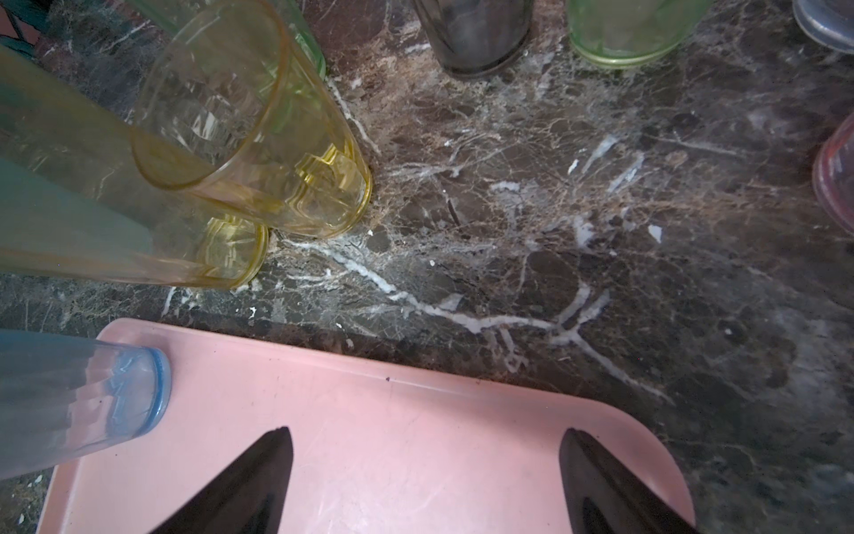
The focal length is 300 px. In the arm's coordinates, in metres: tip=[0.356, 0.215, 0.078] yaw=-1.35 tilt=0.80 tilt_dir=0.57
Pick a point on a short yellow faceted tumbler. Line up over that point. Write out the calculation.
Short yellow faceted tumbler: pixel (259, 149)
Going straight down, the gripper lands at: (461, 417)
Error right in the image ≈ -0.052 m
Error up in the image ≈ 0.096 m
Image right, in the arm's axes = (cos(yaw), sin(yaw)) = (cos(-1.35), sin(-1.35)) = (0.219, -0.976)
Image up, in the arm's axes = (-sin(yaw), cos(yaw)) = (0.976, 0.219)
Move = error right · image right + error up · image up = -0.052 · (0.219, -0.976) + 0.096 · (0.976, 0.219) = (0.082, 0.072) m
New position = tip + move = (0.356, 0.215) + (0.082, 0.072) = (0.438, 0.287) m
Length of the move = √(0.082² + 0.072²) = 0.109 m
Lined up before moving (within 0.02 m)? 0.109 ≥ 0.02, so no
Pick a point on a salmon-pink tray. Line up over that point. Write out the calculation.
Salmon-pink tray: pixel (425, 451)
Going straight down, the gripper lands at: (461, 417)
Error right in the image ≈ -0.019 m
Error up in the image ≈ -0.016 m
Image right, in the arm's axes = (cos(yaw), sin(yaw)) = (cos(-1.35), sin(-1.35)) = (0.219, -0.976)
Image up, in the arm's axes = (-sin(yaw), cos(yaw)) = (0.976, 0.219)
Move = error right · image right + error up · image up = -0.019 · (0.219, -0.976) + (-0.016) · (0.976, 0.219) = (-0.020, 0.015) m
New position = tip + move = (0.356, 0.215) + (-0.020, 0.015) = (0.336, 0.230) m
Length of the move = √((-0.020)² + 0.015²) = 0.025 m
Lined up before moving (within 0.02 m)? 0.025 ≥ 0.02, so no
